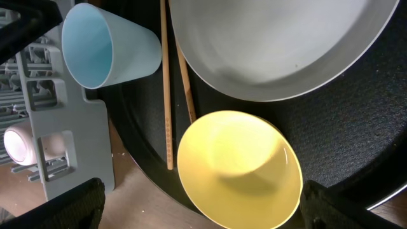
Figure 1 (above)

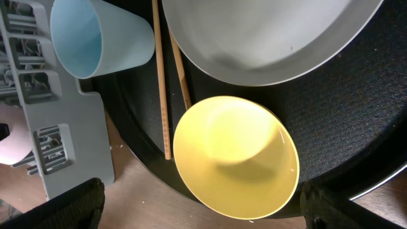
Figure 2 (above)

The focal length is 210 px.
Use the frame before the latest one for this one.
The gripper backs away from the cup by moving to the right.
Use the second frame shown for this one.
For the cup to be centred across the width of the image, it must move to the right.
